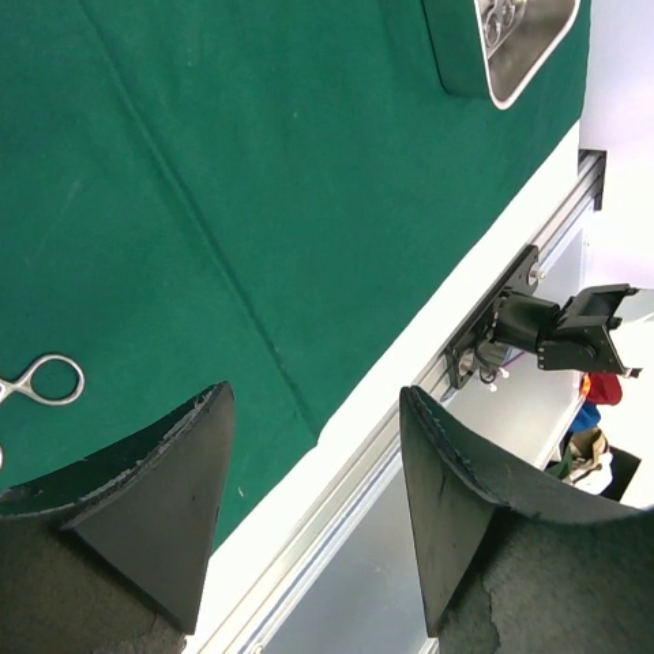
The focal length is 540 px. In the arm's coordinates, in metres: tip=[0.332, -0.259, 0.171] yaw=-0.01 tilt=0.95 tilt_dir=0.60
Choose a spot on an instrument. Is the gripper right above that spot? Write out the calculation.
Instrument: at (22, 384)
Spot straight below the gripper: (77, 281)
Offset right in the picture ≈ -0.033 m
Offset up in the picture ≈ -0.041 m
Picture right, in the arm's axes = (cos(yaw), sin(yaw)) = (cos(-0.01), sin(-0.01)) = (1.000, -0.010)
Picture up, in the arm's axes = (-sin(yaw), cos(yaw)) = (0.010, 1.000)
Move = offset right · picture right + offset up · picture up = -0.033 · (1.000, -0.010) + (-0.041) · (0.010, 1.000) = (-0.033, -0.041) m
Goal = tip + move = (0.332, -0.259) + (-0.033, -0.041) = (0.299, -0.300) m
Length of the move = √((-0.033)² + (-0.041)²) = 0.053 m
Lined up (within 0.02 m)? 0.053 ≥ 0.02, so no
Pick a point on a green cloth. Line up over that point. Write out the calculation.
Green cloth: at (183, 196)
Spot straight below the gripper: (77, 281)
Offset right in the picture ≈ 0.059 m
Offset up in the picture ≈ 0.032 m
Picture right, in the arm's axes = (cos(yaw), sin(yaw)) = (cos(-0.01), sin(-0.01)) = (1.000, -0.010)
Picture up, in the arm's axes = (-sin(yaw), cos(yaw)) = (0.010, 1.000)
Move = offset right · picture right + offset up · picture up = 0.059 · (1.000, -0.010) + 0.032 · (0.010, 1.000) = (0.059, 0.031) m
Goal = tip + move = (0.332, -0.259) + (0.059, 0.031) = (0.391, -0.228) m
Length of the move = √(0.059² + 0.031²) = 0.067 m
Lined up before moving (within 0.02 m)? 0.067 ≥ 0.02, so no
